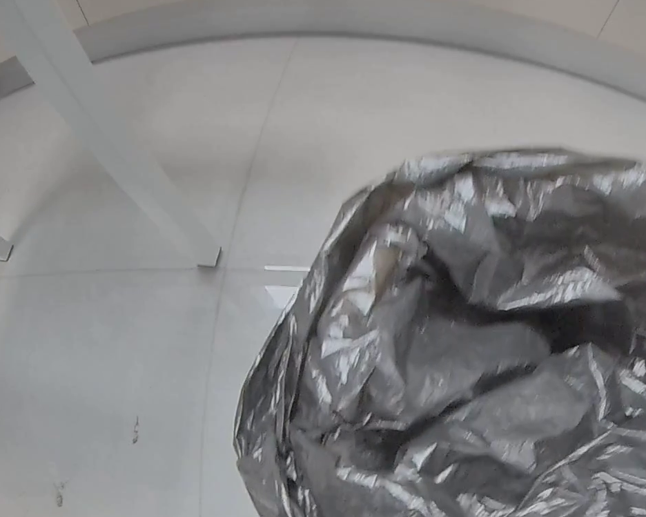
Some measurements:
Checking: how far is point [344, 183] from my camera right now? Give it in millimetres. Roughly 457mm
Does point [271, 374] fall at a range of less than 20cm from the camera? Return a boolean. True
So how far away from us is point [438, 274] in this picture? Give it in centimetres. Roughly 12.7cm
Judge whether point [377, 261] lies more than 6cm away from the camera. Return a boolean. True
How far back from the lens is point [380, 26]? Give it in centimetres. Roughly 59.4cm
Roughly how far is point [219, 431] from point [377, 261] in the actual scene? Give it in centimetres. Roughly 30.1cm
